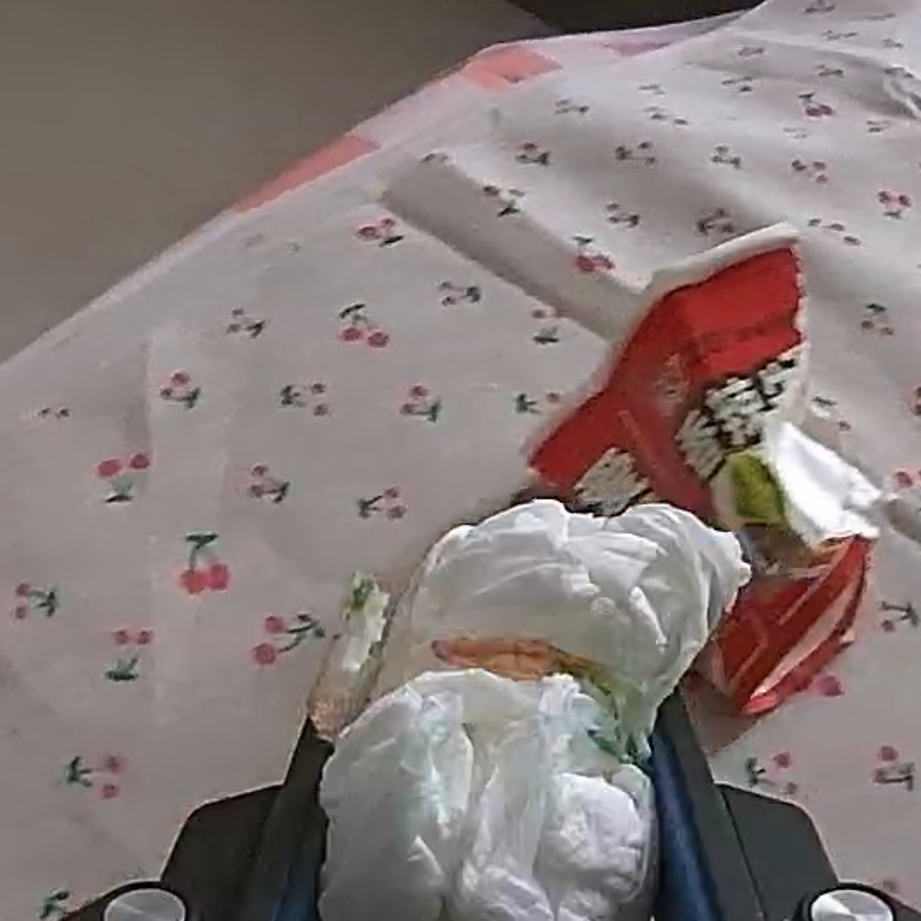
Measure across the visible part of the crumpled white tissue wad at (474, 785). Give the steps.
Physical size ≈ 3.1 cm
Opposite edges: (330, 744), (655, 838)
Apparent size = √((655 - 330)² + (838 - 744)²) = 338 px
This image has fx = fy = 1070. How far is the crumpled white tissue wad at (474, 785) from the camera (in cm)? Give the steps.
Distance = focal length × physical size / apparent size = 1070 × 3.1 / 338 = 9.8 cm
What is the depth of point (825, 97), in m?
0.410
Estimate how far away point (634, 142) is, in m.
0.363
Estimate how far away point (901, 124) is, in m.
0.393
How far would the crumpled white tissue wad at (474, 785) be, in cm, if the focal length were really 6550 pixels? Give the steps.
Distance = focal length × physical size / apparent size = 6550 × 3.1 / 338 = 60.1 cm
